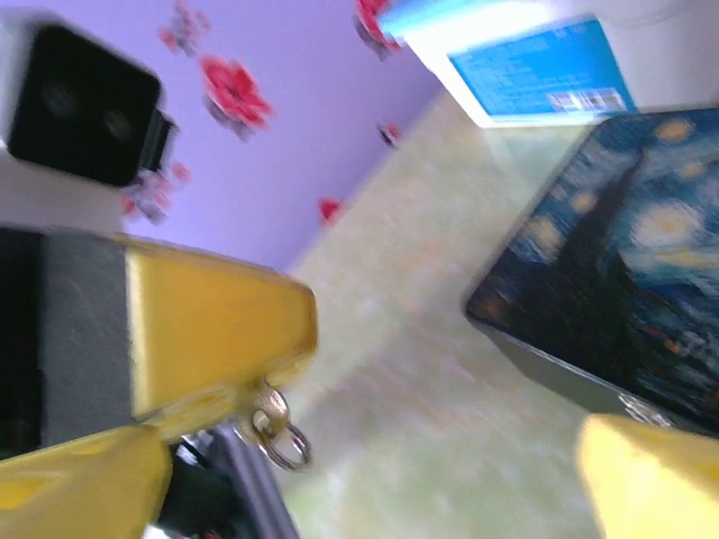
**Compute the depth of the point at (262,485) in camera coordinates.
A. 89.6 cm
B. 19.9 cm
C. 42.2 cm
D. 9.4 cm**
C.

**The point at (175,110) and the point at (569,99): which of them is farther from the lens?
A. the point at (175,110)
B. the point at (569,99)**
A.

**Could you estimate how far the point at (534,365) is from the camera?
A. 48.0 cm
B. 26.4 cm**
B.

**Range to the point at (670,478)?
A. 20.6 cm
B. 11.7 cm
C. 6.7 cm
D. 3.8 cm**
C.

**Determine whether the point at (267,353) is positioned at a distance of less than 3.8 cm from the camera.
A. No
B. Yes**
A.

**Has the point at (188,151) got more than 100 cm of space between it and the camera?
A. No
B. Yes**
A.

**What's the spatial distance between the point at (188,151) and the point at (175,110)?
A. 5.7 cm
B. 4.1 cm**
A.

